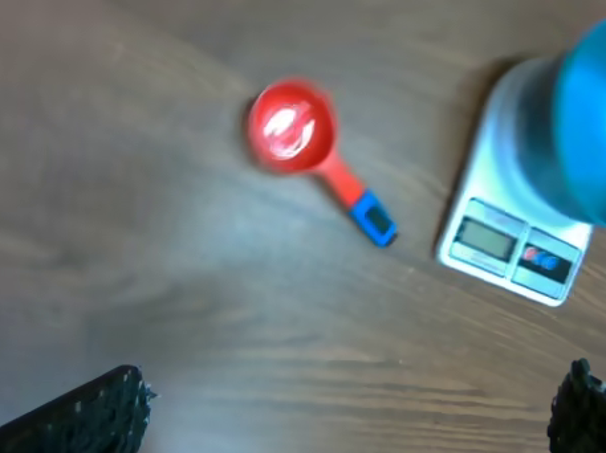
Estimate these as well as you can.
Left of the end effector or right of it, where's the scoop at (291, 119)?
Left.
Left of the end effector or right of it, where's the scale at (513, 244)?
Right.
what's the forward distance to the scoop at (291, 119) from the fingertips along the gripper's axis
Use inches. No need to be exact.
10 in.
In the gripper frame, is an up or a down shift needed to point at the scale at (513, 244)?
Down.
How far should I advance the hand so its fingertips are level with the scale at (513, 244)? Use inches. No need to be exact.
11 in.
